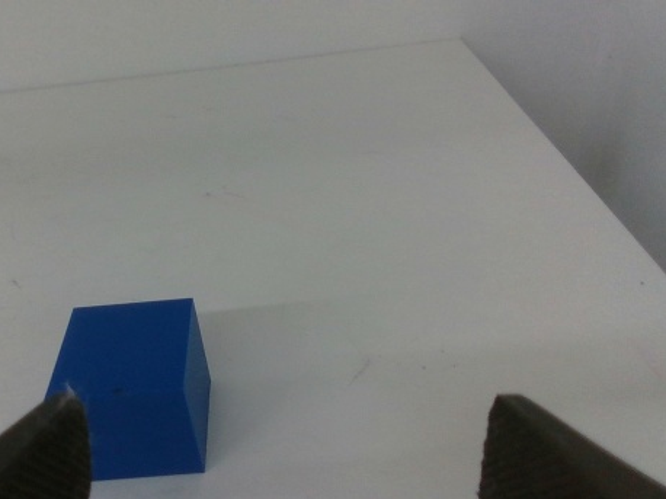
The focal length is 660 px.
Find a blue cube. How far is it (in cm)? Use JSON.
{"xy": [133, 386], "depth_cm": 24.1}
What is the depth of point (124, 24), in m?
0.586
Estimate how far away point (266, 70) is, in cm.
59.6
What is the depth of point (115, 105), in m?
0.569
